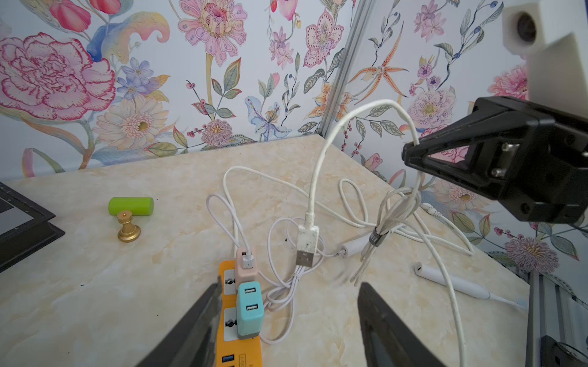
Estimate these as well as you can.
Along the camera axes (x right, y down, z forward), how far is the orange power strip from the camera in each direction? Give signed values in centimetres. [-5.9, 18.0, 22.6]
pos of the teal adapter relative to cam, x right, y down, z forward, in centimetres [-4.5, 12.6, 22.6]
What translation vector, in centimetres, points from the camera to the green cylinder? Axes: x right, y down, z forward. [-25.7, 4.3, 34.9]
